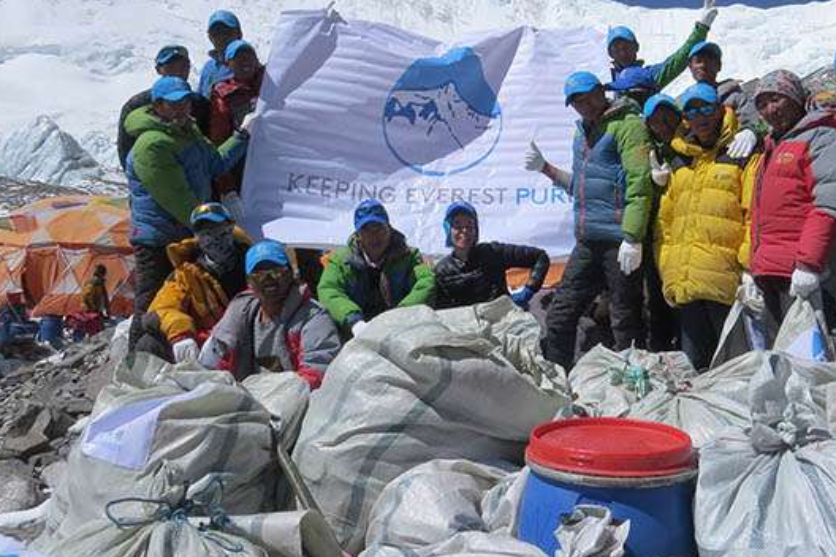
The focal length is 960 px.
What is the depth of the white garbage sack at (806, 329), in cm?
338.5
